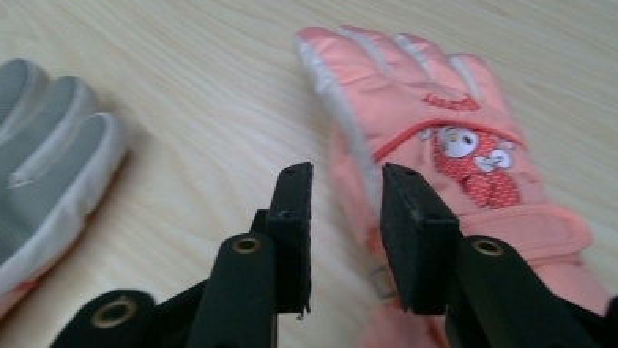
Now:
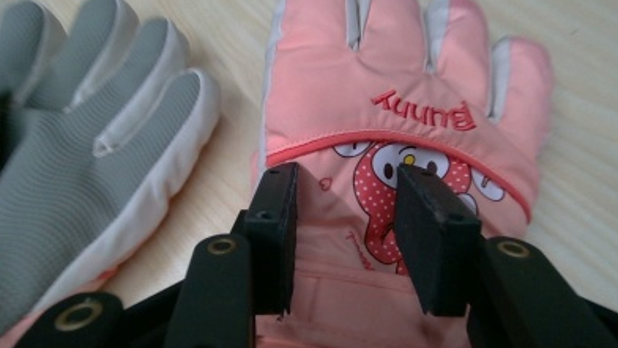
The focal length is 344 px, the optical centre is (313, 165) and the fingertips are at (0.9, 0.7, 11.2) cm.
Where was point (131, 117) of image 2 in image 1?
[46, 154]
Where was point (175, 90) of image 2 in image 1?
[86, 130]
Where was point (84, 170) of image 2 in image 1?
[0, 201]
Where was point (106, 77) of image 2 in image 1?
[21, 126]
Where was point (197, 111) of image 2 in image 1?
[106, 143]
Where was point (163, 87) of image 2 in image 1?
[74, 129]
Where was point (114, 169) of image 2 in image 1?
[30, 197]
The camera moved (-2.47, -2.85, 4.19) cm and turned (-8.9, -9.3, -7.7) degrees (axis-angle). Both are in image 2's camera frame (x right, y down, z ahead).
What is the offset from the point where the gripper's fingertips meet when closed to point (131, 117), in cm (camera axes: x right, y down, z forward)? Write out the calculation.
Match in image 1: (46, 154)
Lens distortion: small
With the camera's turn undone = (46, 154) rotated by (8.9, 9.3, 7.7) degrees = (128, 74)
Disparity in y = 74 − 117 = -43 px
Pixels from centre = 74 − 165 = -91 px
Depth = (focal length × move down − pixels from centre × move ahead) / disparity = (344 × (-2.85) − (-91) × 4.19) / (-43) = (-980.4 − (-381.29)) / (-43) = -599.11 / (-43) = 13.9 cm
Right of the camera = (x − centre x) × depth / focal length = (131 − 313) × 13.9 / 344 = -7.4 cm
Down from the camera = (y − centre y) × depth / focal length = (117 − 165) × 13.9 / 344 = -1.9 cm
From the fingertips = (right, down, depth) − fingertips = (-7.4, -1.9, 13.9) − (0.9, 0.7, 11.2) = (-8.3, -2.6, 2.7) cm
Between the fingers? no
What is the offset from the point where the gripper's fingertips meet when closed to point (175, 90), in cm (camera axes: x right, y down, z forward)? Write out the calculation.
Match in image 1: (86, 130)
Lens distortion: small
With the camera's turn undone = (86, 130) rotated by (8.9, 9.3, 7.7) degrees = (163, 55)
Disparity in y = 55 − 90 = -35 px
Pixels from centre = 55 − 165 = -110 px
Depth = (focal length × move down − pixels from centre × move ahead) / disparity = (344 × (-2.85) − (-110) × 4.19) / (-35) = (-980.4 − (-460.9)) / (-35) = -519.5 / (-35) = 14.8 cm
Right of the camera = (x − centre x) × depth / focal length = (175 − 313) × 14.8 / 344 = -5.9 cm
Down from the camera = (y − centre y) × depth / focal length = (90 − 165) × 14.8 / 344 = -3.2 cm
From the fingertips = (right, down, depth) − fingertips = (-5.9, -3.2, 14.8) − (0.9, 0.7, 11.2) = (-6.8, -3.9, 3.6) cm
Between the fingers? no
